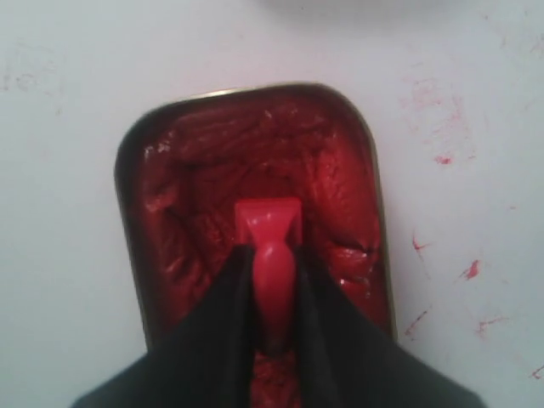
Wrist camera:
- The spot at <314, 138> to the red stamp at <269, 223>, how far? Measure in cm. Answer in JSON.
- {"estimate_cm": 3.2}
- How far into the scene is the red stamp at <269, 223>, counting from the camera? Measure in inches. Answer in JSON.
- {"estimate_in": 4.5}
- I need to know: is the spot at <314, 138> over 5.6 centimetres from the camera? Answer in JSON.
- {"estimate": true}
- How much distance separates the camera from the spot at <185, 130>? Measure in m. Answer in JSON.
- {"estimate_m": 0.127}
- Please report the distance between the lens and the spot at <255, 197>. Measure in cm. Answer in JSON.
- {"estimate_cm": 13.2}
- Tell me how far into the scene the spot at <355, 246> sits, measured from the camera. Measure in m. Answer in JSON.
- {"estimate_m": 0.133}
